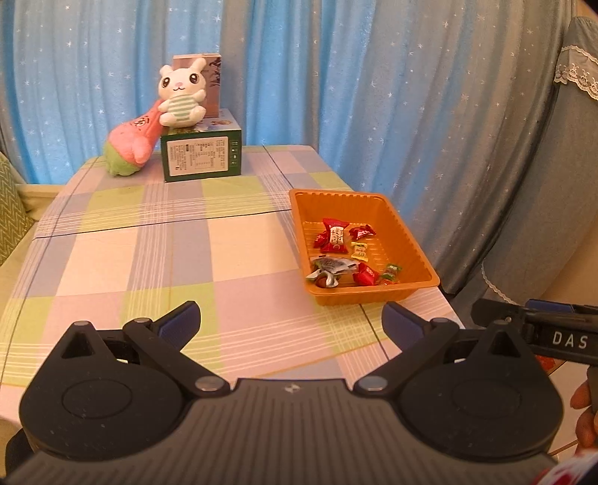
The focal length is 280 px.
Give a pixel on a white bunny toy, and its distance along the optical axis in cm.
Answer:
(182, 95), 58.1 cm

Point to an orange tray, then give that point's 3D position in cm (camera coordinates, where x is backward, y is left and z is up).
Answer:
(403, 230), at (-49.4, -20.9, 1.1)

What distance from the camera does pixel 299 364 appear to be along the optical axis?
338 millimetres

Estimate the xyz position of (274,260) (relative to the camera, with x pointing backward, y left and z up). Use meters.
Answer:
(-0.489, 0.029, -0.044)

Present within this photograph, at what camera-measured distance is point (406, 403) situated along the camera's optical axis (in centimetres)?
5.0

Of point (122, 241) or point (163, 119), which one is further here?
point (163, 119)

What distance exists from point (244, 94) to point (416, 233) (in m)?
1.007

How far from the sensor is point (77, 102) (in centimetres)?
80.8

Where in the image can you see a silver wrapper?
(330, 267)

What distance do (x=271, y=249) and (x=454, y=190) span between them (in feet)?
3.205

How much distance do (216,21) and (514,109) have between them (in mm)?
1254

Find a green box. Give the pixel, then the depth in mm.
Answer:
(201, 157), 652 mm

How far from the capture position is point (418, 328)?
0.318 feet

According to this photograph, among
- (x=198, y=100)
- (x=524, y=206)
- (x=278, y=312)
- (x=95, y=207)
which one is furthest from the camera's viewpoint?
(x=524, y=206)

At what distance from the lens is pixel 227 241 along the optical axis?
1.690 feet

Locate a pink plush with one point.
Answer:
[133,144]

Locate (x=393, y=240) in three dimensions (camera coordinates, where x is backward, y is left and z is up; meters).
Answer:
(-0.517, -0.197, -0.010)

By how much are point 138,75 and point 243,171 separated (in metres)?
0.607

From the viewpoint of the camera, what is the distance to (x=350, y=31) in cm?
74.0

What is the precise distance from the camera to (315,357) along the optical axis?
13.69 inches

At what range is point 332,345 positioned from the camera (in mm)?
366

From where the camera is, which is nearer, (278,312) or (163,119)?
(278,312)
